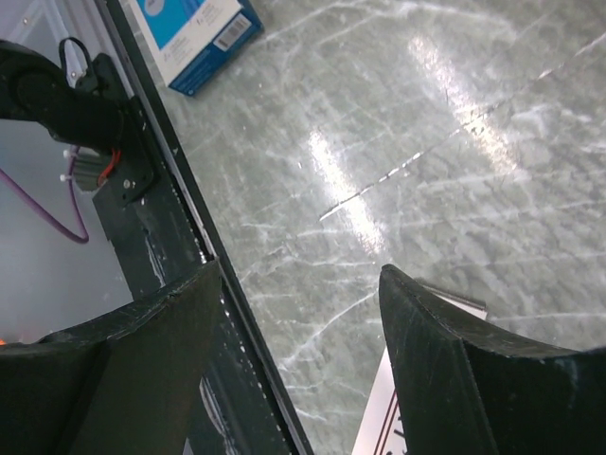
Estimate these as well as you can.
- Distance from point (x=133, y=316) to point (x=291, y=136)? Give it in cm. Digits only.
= 28.4
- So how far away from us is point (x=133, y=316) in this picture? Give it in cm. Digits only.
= 9.0
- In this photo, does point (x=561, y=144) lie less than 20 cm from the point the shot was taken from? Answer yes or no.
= No
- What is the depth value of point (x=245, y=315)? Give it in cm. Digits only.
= 37.4
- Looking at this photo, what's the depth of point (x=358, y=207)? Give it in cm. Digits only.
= 32.0
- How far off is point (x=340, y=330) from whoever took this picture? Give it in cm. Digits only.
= 32.4
